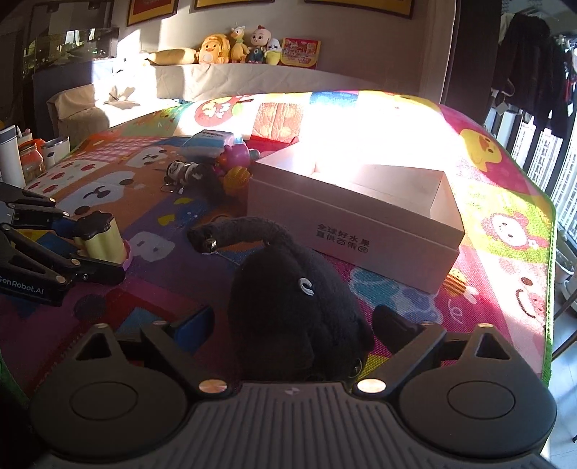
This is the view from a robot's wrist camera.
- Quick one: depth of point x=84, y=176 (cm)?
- About 33.6 cm from the camera.
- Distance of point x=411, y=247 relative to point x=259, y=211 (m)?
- 0.144 m or so.
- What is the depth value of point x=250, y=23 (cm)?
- Estimated at 138.9 cm.
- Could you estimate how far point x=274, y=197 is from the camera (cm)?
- Depth: 24.2 cm.
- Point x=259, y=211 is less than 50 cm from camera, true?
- Yes.
